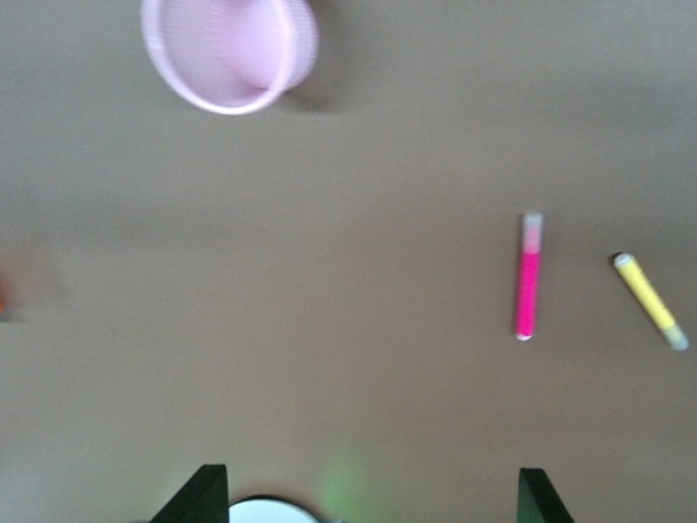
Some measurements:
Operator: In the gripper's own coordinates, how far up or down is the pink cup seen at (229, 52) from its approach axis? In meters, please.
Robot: Up 0.245 m.
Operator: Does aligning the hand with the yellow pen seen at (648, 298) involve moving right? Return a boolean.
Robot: True
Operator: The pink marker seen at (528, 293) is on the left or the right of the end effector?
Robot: Right.
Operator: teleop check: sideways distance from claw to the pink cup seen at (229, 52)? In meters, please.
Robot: Left 0.128 m.
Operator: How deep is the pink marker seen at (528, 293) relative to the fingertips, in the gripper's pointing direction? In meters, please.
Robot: 0.324 m.
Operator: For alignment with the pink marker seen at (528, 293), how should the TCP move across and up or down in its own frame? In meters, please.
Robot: Right 0.131 m, up 0.051 m.
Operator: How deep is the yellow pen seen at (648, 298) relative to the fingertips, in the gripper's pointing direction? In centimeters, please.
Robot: 32.4 cm.
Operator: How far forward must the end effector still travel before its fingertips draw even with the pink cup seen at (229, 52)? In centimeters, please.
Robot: 24.3 cm.
